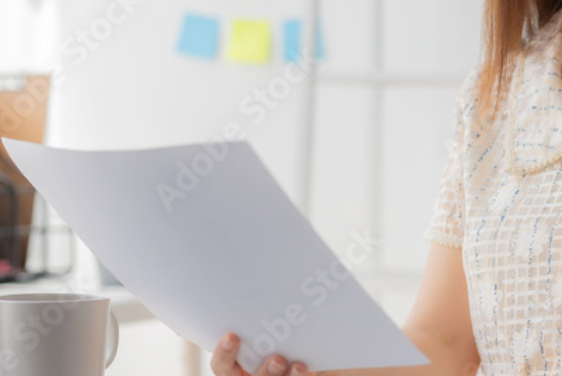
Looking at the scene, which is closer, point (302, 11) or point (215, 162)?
point (215, 162)

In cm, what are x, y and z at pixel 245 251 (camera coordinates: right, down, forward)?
(-2, 4, 85)

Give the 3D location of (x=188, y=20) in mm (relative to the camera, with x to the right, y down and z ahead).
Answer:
(-214, -388, 3008)

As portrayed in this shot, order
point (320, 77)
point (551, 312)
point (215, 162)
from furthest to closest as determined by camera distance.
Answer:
point (320, 77), point (551, 312), point (215, 162)

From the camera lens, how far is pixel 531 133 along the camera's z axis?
1.30 meters

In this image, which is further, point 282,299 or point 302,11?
point 302,11

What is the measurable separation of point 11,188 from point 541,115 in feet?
3.81

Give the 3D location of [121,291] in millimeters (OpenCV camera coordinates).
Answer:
(-267, 172, 2211)

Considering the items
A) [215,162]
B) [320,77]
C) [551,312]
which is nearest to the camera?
[215,162]

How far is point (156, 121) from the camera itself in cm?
307

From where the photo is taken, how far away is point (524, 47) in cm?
142

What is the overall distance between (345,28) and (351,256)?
50 centimetres

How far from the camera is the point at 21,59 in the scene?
3.08 meters

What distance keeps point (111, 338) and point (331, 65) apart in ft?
5.81

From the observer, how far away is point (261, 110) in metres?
2.95

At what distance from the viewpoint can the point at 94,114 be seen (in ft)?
10.3

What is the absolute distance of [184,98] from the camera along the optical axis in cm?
303

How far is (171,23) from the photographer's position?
9.97 feet

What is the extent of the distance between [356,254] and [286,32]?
1.70 feet

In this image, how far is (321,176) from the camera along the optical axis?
2.87 m

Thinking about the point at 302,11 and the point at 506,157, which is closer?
the point at 506,157

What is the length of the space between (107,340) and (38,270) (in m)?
1.50

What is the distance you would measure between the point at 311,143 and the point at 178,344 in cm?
51
